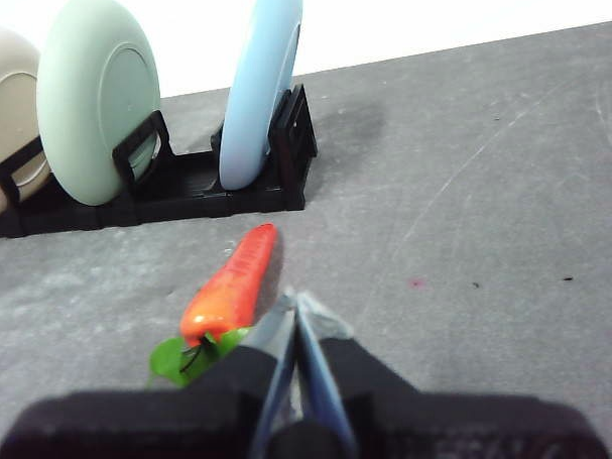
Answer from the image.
* **the green plate at [99, 100] side-to-side offset from the jaws (cm; count right as positive):** -16.6
* **fingertip-to-carrot at [231, 289] lateral offset (cm; positive means right):** -4.2
* **the green plate at [99, 100] ahead of fingertips along the gripper's pointing direction (cm):** 28.0
* **the carrot at [231, 289] ahead of fingertips along the gripper's pointing direction (cm):** 13.8
